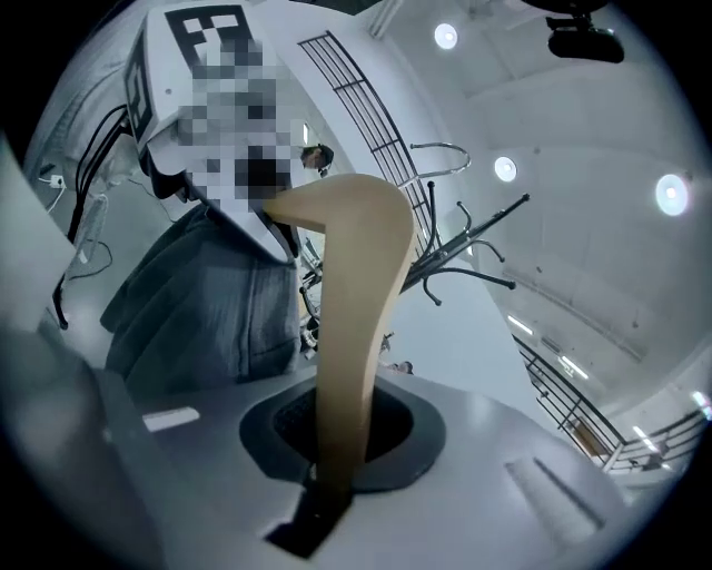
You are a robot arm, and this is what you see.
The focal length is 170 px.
**Question:** What depth does the camera see point column 354, row 337 at (centimeters)? Return JSON.
**Answer:** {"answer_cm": 7.4}

**Question:** Any idea how far point column 354, row 337 is from point column 358, row 301 (centimeters)? Return JSON.
**Answer:** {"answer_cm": 1.7}

**Question:** For this image, is the camera closer to point column 347, row 321 or not, when compared with point column 365, row 145? Return JSON.
**Answer:** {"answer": true}

**Question:** Is point column 426, row 267 less than 20 cm from the camera? Return JSON.
**Answer:** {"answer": false}

